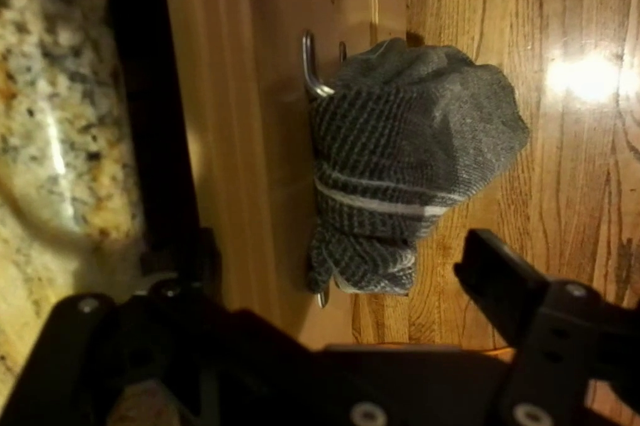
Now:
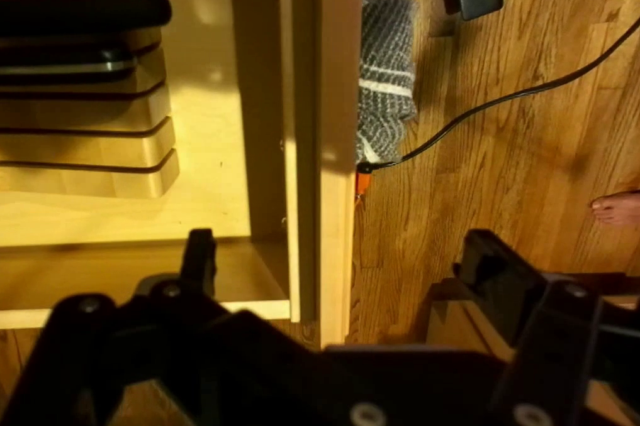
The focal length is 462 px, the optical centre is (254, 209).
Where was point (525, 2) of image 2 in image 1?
out of view
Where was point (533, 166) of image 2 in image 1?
out of view
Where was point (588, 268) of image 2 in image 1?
out of view
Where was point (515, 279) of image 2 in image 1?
on the gripper
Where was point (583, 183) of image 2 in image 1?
out of view
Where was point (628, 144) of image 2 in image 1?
out of view
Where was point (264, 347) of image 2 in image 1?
on the gripper
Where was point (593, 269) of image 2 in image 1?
out of view
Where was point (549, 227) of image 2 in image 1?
out of view
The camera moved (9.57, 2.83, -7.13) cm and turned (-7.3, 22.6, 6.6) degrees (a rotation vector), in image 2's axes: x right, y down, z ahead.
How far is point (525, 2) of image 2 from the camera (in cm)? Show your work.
In image 1: out of view, so can't triangulate
Depth by eye ≈ 97.7 cm
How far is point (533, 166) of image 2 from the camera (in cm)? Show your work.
In image 1: out of view, so can't triangulate
Depth by eye ≈ 114.1 cm
